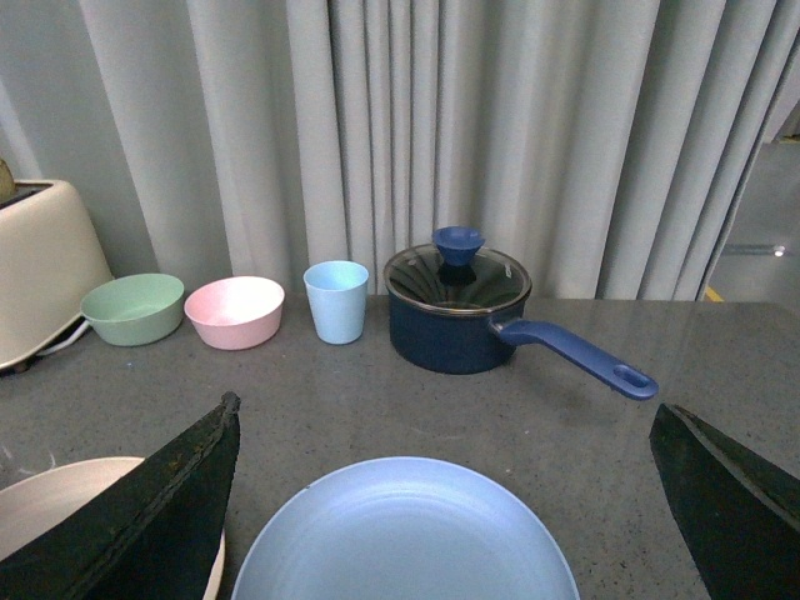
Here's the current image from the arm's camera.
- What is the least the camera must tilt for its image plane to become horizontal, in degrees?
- Approximately 60°.
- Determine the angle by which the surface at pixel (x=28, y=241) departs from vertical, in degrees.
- Approximately 5°.
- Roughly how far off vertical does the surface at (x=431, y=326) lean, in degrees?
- Approximately 5°.
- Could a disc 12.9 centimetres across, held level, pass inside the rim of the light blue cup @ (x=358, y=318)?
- Nope.
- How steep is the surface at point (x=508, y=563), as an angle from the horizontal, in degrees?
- Approximately 12°.
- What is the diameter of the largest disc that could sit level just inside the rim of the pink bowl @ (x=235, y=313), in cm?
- Approximately 11.0 centimetres.
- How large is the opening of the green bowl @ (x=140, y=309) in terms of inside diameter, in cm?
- Approximately 10.8 centimetres.
